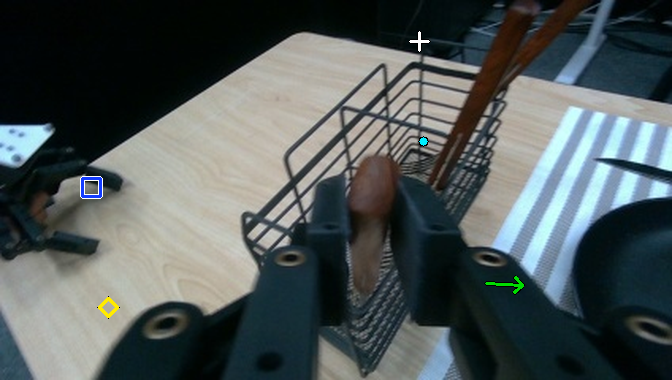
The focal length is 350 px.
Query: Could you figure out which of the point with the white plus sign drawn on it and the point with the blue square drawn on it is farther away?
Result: The point with the white plus sign drawn on it is farther.
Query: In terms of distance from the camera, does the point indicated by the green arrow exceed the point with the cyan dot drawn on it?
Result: No
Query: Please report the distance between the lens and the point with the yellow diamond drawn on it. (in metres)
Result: Depth: 0.319 meters.
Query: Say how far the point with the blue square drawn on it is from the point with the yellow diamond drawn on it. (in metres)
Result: My estimate is 0.202 meters.
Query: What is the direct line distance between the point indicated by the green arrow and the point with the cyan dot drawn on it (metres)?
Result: My estimate is 0.360 meters.
